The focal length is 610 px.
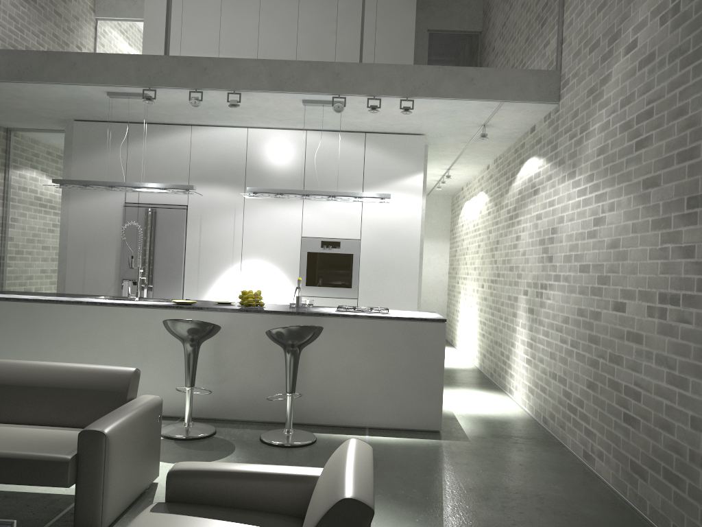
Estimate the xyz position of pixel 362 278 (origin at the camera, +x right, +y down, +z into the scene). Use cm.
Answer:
(14, 17, 716)

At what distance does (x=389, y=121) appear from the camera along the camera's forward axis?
6628mm

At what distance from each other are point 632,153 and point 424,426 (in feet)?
9.00

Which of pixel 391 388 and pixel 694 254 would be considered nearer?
pixel 694 254

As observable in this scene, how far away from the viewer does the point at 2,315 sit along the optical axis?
5.35 metres

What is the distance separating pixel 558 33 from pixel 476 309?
4642 mm

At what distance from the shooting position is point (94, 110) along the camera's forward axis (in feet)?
22.2

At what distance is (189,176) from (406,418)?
3.92 meters

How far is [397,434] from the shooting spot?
5135 mm

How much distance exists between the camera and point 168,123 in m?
7.28

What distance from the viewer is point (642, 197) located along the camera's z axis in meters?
3.82

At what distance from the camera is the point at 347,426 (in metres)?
5.28

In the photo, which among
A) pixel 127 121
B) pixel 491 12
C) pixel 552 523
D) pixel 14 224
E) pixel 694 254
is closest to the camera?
pixel 694 254

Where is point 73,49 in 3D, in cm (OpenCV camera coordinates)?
(-438, -337, 960)

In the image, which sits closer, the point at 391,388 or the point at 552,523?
the point at 552,523

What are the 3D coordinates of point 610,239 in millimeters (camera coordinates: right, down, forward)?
(1831, -167, 4291)

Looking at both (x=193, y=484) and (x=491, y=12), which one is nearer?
(x=193, y=484)

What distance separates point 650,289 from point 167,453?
3.39 metres

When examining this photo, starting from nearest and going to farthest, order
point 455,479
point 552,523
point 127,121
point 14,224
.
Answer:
point 552,523
point 455,479
point 127,121
point 14,224

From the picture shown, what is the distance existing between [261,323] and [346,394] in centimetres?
96

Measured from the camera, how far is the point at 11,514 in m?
3.20

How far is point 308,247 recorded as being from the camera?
23.6 ft

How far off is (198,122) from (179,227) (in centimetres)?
125
